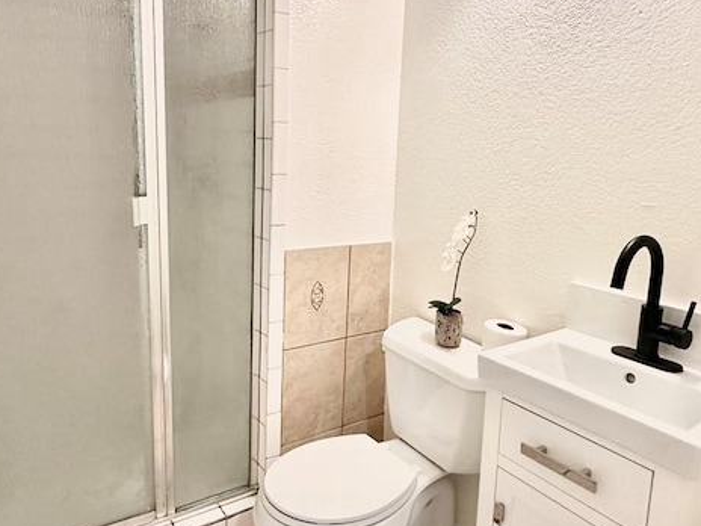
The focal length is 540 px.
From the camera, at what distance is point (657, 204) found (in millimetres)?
1208

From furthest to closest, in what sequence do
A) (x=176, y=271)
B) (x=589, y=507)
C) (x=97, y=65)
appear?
(x=176, y=271) → (x=97, y=65) → (x=589, y=507)

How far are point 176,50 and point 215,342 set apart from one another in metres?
0.89

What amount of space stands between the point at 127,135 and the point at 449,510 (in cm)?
146

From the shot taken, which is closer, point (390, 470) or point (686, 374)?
point (686, 374)

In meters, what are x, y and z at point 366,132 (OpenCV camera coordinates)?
(0.05, -0.43, 1.77)

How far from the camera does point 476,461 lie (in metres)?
1.53

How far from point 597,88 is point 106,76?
1.25 m

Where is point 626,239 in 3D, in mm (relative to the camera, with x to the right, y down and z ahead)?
(644, -57, 1276)

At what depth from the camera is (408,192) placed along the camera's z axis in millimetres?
1829

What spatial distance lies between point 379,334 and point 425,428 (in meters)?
0.46

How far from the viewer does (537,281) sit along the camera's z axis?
1.48 m

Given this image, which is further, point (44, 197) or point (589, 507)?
point (44, 197)

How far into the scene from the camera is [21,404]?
1.47 m

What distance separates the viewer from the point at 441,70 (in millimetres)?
1657

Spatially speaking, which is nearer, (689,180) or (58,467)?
(689,180)

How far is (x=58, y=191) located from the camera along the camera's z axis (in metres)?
1.40

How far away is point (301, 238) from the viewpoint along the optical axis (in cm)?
170

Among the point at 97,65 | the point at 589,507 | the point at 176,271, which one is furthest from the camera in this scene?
the point at 176,271

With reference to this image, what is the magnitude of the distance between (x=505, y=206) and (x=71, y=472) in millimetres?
1458

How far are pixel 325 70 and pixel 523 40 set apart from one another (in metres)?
0.58

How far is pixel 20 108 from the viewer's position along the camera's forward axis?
1.31 m

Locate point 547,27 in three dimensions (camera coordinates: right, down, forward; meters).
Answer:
(0.51, -0.61, 1.37)
